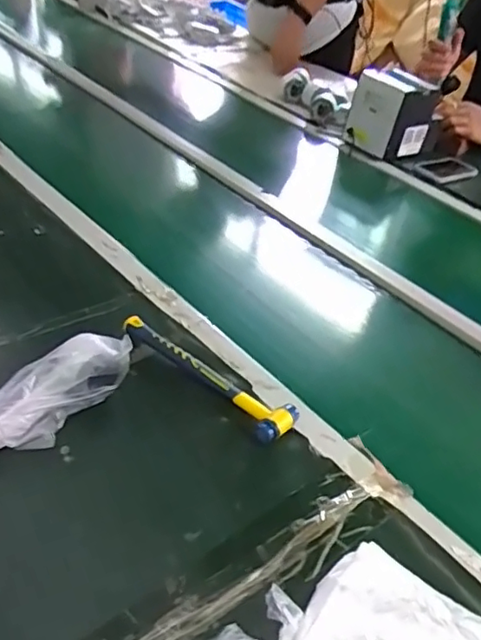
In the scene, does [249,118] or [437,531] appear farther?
[249,118]

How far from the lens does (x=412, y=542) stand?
55.3 centimetres

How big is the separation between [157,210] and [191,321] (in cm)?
68.1

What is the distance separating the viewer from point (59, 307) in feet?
2.527

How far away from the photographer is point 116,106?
4.640ft

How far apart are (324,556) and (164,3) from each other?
2.016 meters

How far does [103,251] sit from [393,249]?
1338 mm

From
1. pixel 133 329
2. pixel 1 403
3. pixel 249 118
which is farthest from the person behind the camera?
pixel 249 118

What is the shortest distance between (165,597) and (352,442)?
0.285 meters

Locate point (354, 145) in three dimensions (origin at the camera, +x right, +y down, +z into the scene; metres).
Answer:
(0.242, -0.366, 1.338)

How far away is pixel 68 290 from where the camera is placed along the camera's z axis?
802 mm

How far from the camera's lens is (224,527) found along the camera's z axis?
0.552 metres

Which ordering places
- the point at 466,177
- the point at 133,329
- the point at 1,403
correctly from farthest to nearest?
the point at 466,177 > the point at 133,329 > the point at 1,403

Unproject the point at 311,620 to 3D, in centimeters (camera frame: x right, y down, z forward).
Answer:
(5.4, 22.8, 43.7)

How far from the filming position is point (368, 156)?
4.333 ft

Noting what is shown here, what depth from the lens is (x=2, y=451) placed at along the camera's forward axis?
0.581m

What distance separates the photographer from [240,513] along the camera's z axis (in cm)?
56.4

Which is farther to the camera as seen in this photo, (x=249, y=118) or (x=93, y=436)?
(x=249, y=118)

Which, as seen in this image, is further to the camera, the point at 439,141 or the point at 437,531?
the point at 439,141

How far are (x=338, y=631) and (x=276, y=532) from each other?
0.458 feet

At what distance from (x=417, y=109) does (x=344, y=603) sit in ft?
3.638

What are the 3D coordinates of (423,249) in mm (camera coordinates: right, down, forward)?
(588, -220, 2005)

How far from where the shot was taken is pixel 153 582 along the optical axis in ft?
1.638
